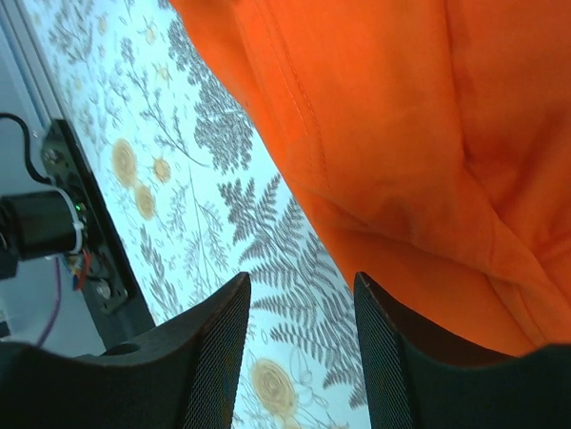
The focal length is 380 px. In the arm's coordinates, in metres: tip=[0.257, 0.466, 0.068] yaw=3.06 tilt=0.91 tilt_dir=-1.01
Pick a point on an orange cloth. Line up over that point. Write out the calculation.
Orange cloth: at (434, 132)
Where the gripper would land: (342, 263)
Gap right in the picture ≈ 0.043 m
Gap up in the picture ≈ 0.057 m
Picture right, in the arm's axes = (cos(yaw), sin(yaw)) = (cos(3.06), sin(3.06)) = (-0.997, 0.082)
Picture up, in the arm's axes = (-sin(yaw), cos(yaw)) = (-0.082, -0.997)
Move = gap right × picture right + gap up × picture up = 0.043 × (-0.997, 0.082) + 0.057 × (-0.082, -0.997) = (-0.048, -0.053) m
Target = tip + move = (0.257, 0.466) + (-0.048, -0.053) = (0.209, 0.413) m
Distance to move = √((-0.048)² + (-0.053)²) = 0.072 m
Already lined up (within 0.02 m)? 0.072 ≥ 0.02, so no
